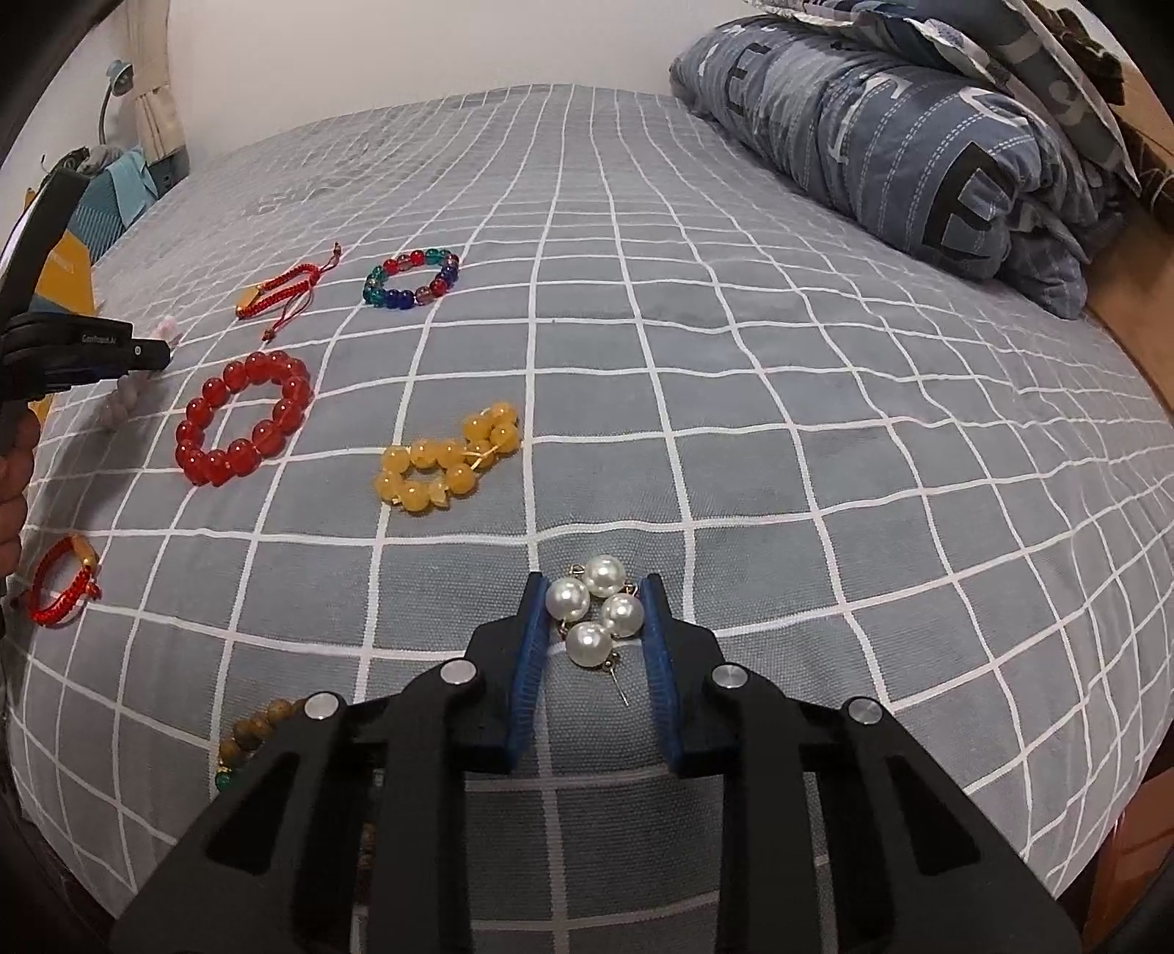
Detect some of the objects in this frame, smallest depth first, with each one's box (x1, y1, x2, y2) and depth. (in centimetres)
- red bead bracelet: [175, 350, 313, 487]; 13.8 cm
- yellow bead bracelet: [373, 402, 521, 514]; 15.4 cm
- multicolored bead bracelet: [362, 248, 460, 310]; 21.0 cm
- red braided bracelet: [235, 243, 342, 342]; 21.9 cm

